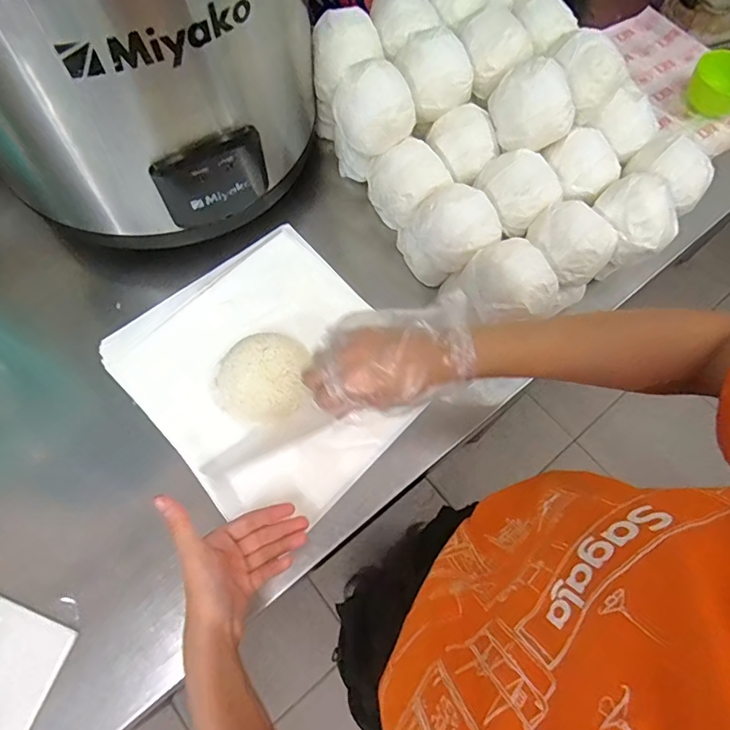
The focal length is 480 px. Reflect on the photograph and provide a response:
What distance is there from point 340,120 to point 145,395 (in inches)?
13.82

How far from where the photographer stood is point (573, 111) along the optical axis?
19.76 inches

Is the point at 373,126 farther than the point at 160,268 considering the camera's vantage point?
No

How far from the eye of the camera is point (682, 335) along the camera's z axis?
0.34 m

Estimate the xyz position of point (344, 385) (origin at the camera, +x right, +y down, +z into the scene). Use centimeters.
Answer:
(-1.5, 1.5, 35.8)

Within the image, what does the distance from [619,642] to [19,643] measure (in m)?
0.46

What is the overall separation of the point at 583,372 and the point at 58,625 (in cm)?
48.6

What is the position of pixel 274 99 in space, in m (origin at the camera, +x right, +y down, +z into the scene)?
(-0.098, -0.286, 0.517)

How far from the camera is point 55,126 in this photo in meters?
0.45

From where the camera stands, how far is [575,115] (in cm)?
51.2

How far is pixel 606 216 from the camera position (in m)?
0.49

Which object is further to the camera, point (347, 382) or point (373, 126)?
point (373, 126)

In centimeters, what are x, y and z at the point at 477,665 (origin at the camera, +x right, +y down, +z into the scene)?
(5.6, 14.9, 23.8)

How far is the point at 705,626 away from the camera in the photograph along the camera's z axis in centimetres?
17.9

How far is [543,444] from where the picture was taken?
4.296ft

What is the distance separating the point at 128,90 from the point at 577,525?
19.47 inches

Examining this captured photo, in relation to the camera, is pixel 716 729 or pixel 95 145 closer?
pixel 716 729

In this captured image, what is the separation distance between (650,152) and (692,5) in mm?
350

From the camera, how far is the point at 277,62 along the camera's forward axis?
1.607 feet

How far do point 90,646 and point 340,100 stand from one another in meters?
0.56

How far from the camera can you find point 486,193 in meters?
0.51

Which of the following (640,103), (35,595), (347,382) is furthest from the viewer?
(640,103)

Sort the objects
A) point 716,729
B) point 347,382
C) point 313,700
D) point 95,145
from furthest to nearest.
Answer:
point 313,700, point 95,145, point 347,382, point 716,729
